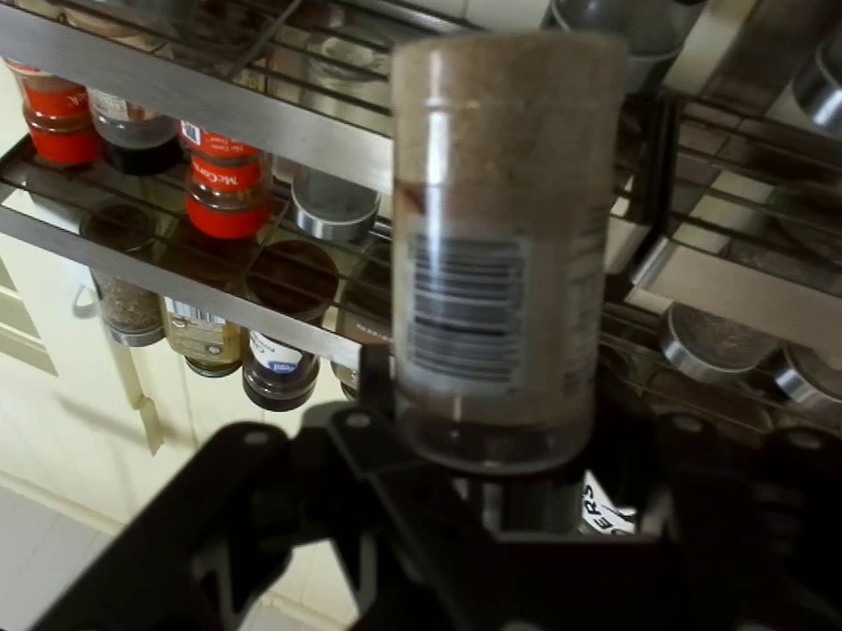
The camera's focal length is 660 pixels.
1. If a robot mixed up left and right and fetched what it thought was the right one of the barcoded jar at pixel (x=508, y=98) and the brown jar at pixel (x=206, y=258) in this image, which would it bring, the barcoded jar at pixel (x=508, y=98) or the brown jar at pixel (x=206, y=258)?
the brown jar
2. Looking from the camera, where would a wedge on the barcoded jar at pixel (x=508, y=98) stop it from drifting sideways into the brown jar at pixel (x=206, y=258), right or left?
left
